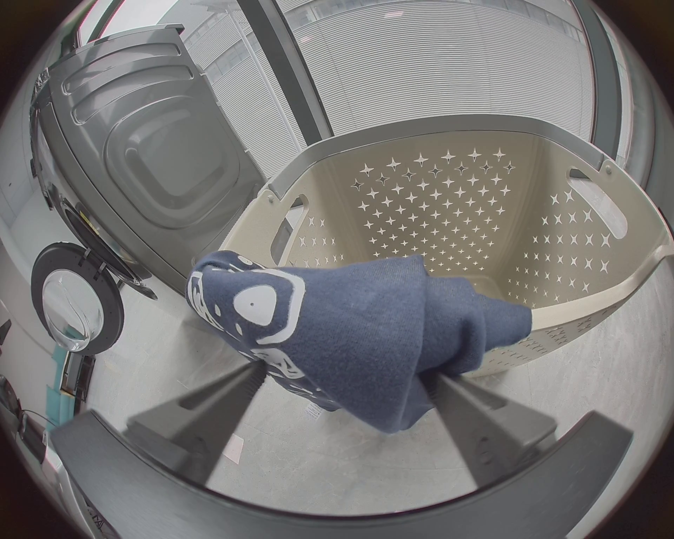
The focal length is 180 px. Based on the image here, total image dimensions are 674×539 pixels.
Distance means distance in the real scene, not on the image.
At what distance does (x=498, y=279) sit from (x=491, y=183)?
231 millimetres

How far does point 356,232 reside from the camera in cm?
33.7

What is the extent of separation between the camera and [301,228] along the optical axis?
21.9cm

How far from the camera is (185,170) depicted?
0.263 m

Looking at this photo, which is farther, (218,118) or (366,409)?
(218,118)

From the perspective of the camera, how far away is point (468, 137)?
0.584 ft

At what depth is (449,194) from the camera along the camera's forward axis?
0.249m

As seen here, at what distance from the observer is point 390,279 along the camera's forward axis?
0.063 meters

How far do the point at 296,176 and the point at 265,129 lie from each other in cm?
75.0

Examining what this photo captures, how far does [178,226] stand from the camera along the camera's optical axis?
262mm

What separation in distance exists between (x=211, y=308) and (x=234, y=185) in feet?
1.395

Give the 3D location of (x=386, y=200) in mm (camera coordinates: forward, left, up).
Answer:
(283, -81, 113)

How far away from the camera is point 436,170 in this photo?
0.226m

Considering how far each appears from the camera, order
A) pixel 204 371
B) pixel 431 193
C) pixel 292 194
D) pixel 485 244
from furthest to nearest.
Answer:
pixel 204 371
pixel 485 244
pixel 431 193
pixel 292 194

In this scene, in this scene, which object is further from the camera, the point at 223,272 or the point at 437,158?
the point at 437,158

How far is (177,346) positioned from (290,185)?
850 mm

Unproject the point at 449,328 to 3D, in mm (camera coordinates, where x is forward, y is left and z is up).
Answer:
(55, -38, -20)

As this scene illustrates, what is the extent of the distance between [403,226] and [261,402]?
1.671 ft

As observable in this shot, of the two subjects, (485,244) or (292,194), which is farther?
(485,244)

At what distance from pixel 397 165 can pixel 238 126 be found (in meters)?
0.894

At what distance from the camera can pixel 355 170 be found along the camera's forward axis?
251mm

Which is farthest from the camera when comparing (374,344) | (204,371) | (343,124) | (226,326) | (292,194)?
(343,124)

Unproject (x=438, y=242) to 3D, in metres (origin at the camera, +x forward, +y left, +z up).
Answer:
(0.330, -0.199, 0.052)
